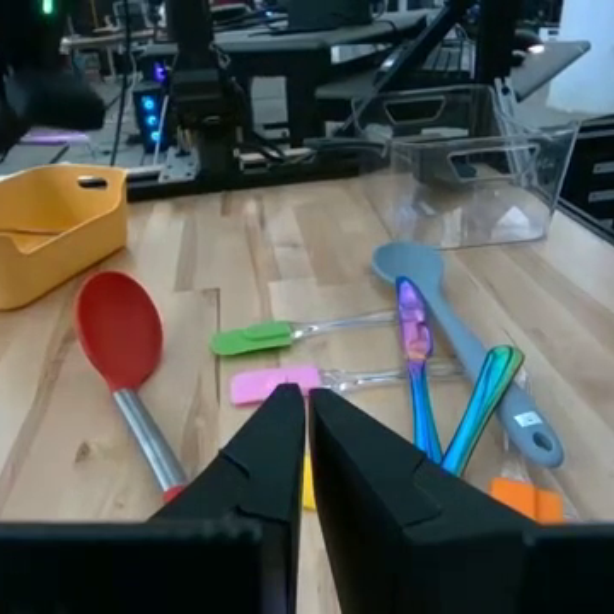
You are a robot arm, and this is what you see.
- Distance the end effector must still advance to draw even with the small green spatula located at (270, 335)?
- 25.7 cm
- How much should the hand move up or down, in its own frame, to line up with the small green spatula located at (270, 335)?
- down: 9.0 cm
